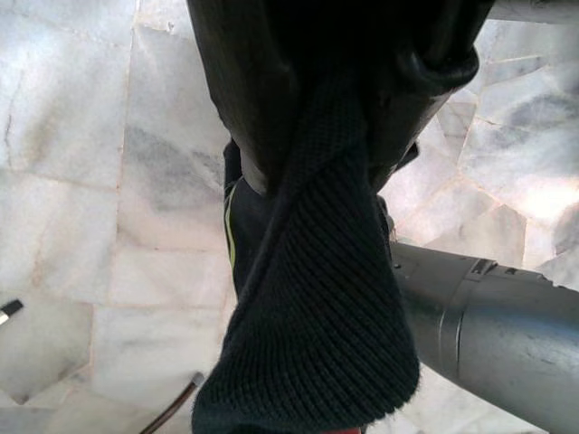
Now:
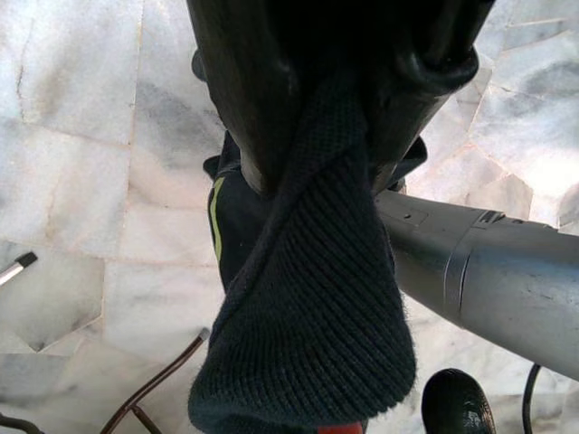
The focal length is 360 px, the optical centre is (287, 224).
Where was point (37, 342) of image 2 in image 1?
[21, 394]
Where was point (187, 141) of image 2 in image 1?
[176, 183]
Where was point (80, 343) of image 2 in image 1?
[67, 393]
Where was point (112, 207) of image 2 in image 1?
[101, 251]
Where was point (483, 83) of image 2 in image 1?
[469, 117]
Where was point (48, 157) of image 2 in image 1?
[35, 203]
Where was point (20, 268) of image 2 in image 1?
[5, 318]
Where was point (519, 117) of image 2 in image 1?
[507, 148]
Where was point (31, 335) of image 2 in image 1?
[14, 388]
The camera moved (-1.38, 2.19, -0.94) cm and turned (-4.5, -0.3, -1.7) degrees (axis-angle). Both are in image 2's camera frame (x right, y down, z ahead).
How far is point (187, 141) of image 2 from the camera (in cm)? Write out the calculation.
In image 1: (176, 183)
Lens distortion: small
With the camera's turn undone = (176, 183) rotated by (4.5, 0.3, 1.7) degrees = (178, 151)
Disparity in y = 151 - 141 = 10 px
Pixels from centre = 151 - 224 = -73 px
Depth = (focal length · move down - pixels from centre · move ahead) / disparity = (360 · 2.19 - (-73) · (-0.94)) / 10 = (788.4 - 68.62) / 10 = 719.78 / 10 = 72.0 cm
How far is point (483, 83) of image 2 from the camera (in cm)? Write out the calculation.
In image 1: (469, 117)
Lens distortion: small
With the camera's turn undone = (469, 117) rotated by (4.5, 0.3, 1.7) degrees = (480, 91)
Disparity in y = 91 - 83 = 8 px, too small to triangulate
Depth ≈ 76.4 cm
